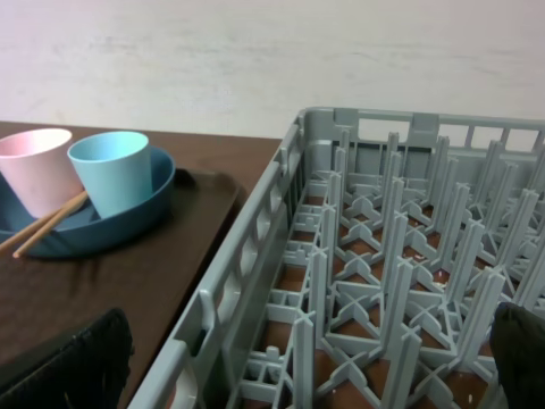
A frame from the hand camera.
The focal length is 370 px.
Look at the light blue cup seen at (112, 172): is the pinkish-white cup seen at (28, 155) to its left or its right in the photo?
left
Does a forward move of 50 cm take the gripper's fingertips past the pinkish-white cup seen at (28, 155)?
yes
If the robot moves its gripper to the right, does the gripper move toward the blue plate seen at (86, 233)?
no
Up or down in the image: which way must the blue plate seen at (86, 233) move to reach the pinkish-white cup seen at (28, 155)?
up
